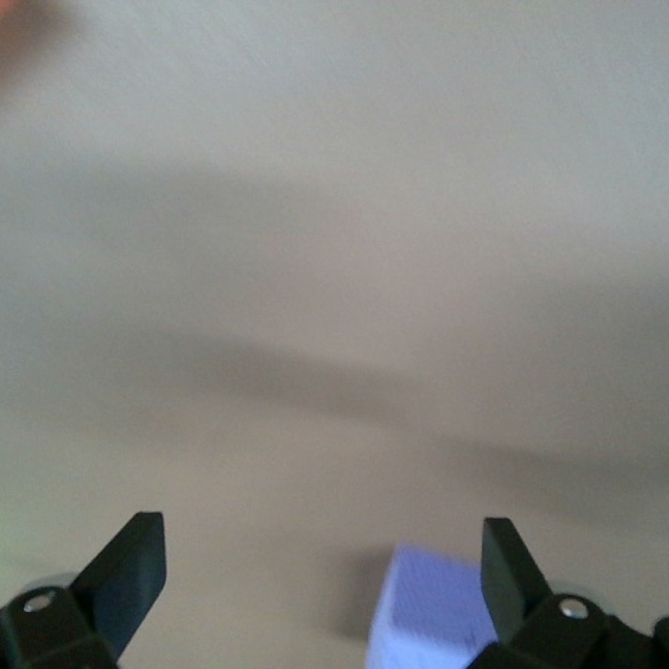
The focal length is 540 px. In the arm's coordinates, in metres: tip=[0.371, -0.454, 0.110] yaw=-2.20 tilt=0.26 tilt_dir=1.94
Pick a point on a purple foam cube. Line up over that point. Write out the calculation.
Purple foam cube: at (429, 611)
Where the gripper would land: (370, 392)
Offset right in the picture ≈ 0.033 m
Offset up in the picture ≈ -0.101 m
Picture right, in the arm's axes = (cos(yaw), sin(yaw)) = (cos(-2.20), sin(-2.20)) = (-0.589, -0.808)
Picture up, in the arm's axes = (-sin(yaw), cos(yaw)) = (0.808, -0.589)
Move = offset right × picture right + offset up × picture up = 0.033 × (-0.589, -0.808) + (-0.101) × (0.808, -0.589) = (-0.101, 0.033) m
Goal = tip + move = (0.371, -0.454) + (-0.101, 0.033) = (0.270, -0.421) m
Distance to move = √((-0.101)² + 0.033²) = 0.106 m
Lined up before moving (within 0.02 m)? 0.106 ≥ 0.02, so no
